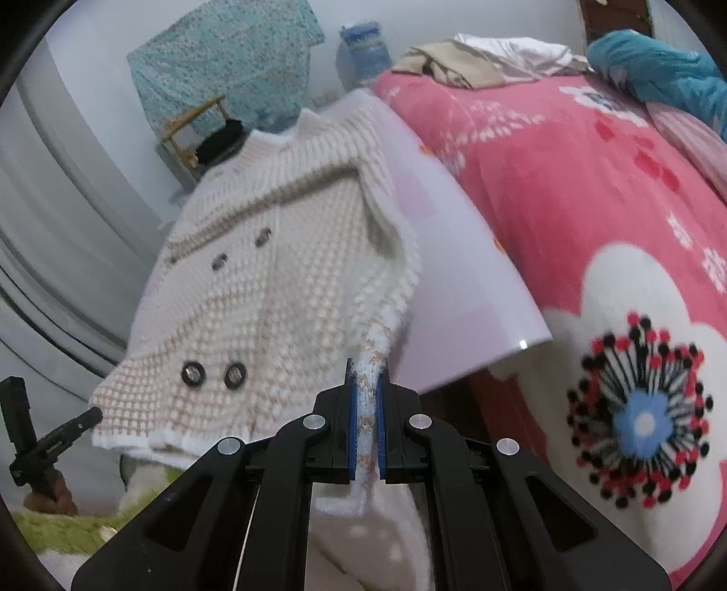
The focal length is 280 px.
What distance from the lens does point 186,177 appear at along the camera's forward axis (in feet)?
4.991

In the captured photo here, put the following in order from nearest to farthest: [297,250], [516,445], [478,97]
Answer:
[516,445]
[297,250]
[478,97]

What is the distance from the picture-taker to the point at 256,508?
4.5 centimetres

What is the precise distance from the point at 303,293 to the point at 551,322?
0.648 ft

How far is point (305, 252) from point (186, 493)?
0.243 meters

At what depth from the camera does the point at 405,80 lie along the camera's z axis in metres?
0.490

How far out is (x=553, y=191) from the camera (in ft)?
0.634

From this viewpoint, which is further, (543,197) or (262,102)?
(262,102)

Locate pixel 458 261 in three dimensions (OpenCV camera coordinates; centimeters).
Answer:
(6.9, -3.0, 21.4)

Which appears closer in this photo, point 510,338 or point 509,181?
point 510,338

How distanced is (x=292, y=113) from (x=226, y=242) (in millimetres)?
1672

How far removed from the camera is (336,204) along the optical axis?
30.9cm

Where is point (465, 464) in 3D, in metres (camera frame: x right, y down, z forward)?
(0.024, 0.043, 0.060)

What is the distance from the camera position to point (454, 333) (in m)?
0.183

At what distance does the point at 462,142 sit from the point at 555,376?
0.281 meters

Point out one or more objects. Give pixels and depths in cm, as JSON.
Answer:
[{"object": "pink floral blanket", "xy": [568, 191], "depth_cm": 18.7}]

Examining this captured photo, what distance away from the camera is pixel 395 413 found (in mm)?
86

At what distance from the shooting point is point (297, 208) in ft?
1.103
